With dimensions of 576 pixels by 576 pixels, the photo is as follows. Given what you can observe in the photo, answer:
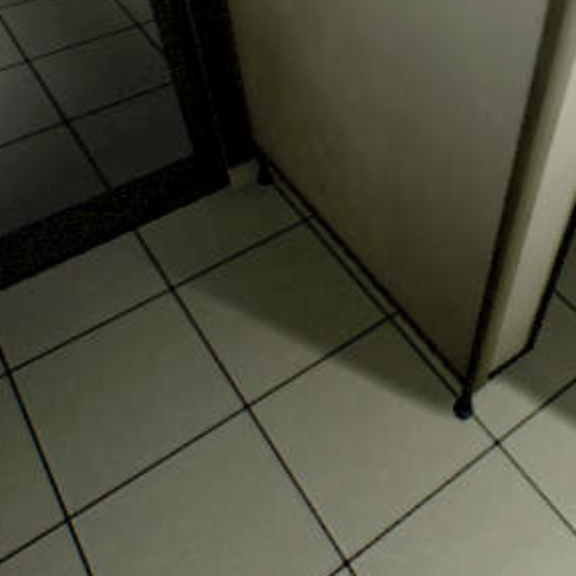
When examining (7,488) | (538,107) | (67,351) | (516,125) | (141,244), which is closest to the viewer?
(538,107)

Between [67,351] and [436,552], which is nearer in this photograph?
[436,552]

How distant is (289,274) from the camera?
2.18 meters

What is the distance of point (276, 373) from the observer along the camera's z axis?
1.97 meters

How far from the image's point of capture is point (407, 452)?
5.86 ft

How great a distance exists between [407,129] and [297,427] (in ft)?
3.10

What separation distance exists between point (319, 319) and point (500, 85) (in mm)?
1205

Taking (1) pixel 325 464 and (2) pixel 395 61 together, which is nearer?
(2) pixel 395 61

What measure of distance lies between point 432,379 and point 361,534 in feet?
1.53

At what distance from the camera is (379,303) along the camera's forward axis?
2068 millimetres

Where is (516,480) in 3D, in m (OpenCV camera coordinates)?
(0.62, 0.51, 1.70)

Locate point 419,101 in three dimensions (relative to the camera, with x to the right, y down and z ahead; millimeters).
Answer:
(258, -361, 1188)

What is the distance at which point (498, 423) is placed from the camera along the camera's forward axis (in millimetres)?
1793

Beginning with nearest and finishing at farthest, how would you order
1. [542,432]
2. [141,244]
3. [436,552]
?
1. [436,552]
2. [542,432]
3. [141,244]

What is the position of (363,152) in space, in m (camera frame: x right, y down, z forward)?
(0.19, -0.33, 1.52)

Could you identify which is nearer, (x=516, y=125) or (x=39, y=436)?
(x=516, y=125)

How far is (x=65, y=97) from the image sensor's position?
283cm

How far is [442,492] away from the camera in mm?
1714

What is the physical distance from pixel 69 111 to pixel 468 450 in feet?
6.78

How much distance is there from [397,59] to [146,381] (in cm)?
124

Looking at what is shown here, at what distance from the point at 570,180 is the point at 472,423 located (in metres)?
0.89

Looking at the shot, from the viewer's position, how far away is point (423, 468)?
1756mm

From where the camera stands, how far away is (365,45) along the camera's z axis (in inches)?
49.8
